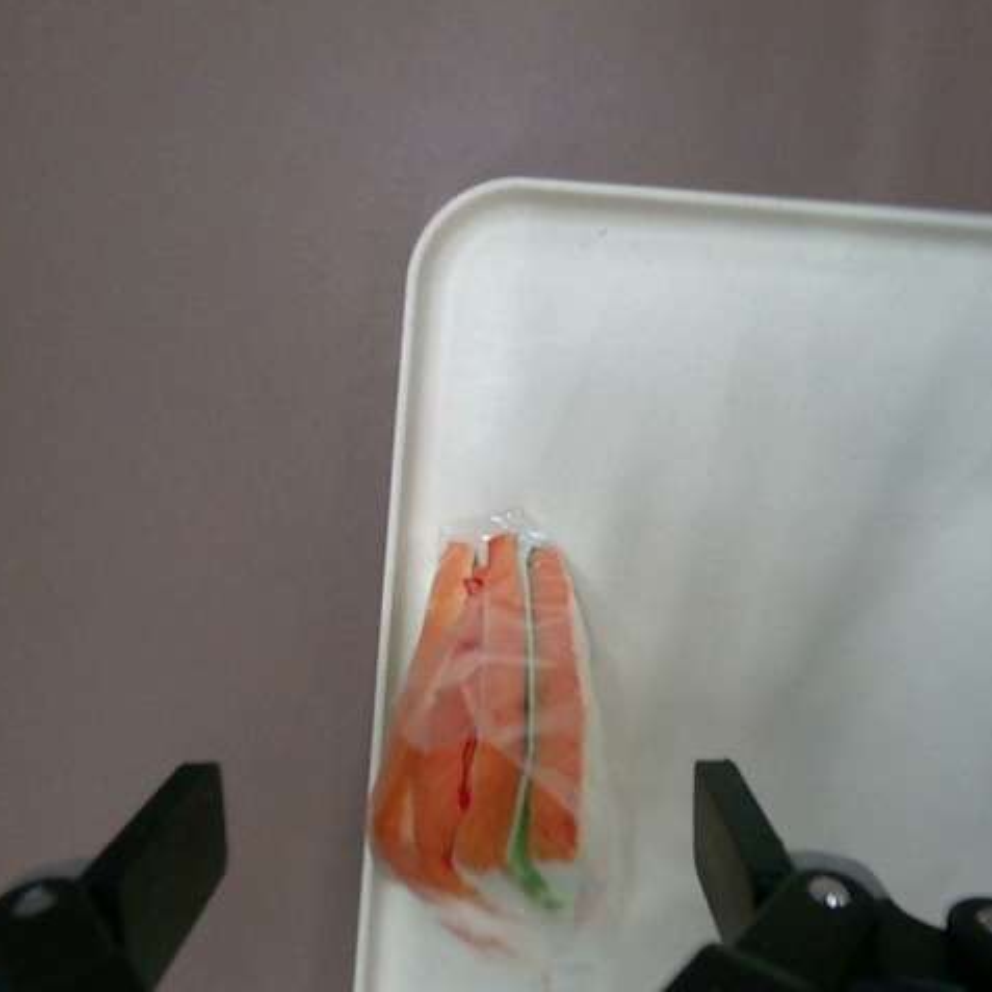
[request] From where the fingers are now, what move reaches the tray @ [818, 516]? Give all three directions. [centimeters]
[reply] 10.5 right / 3.3 up / 10.5 forward
[request] How far apart sideways are the gripper tips and the sandwich @ [491, 735], and in what direction? [centimeters]
[reply] 0.3 right
[request] How far ahead along the tool axis is the sandwich @ [491, 735] from the TCP? [centimeters] Just the number.
[reply] 4.8
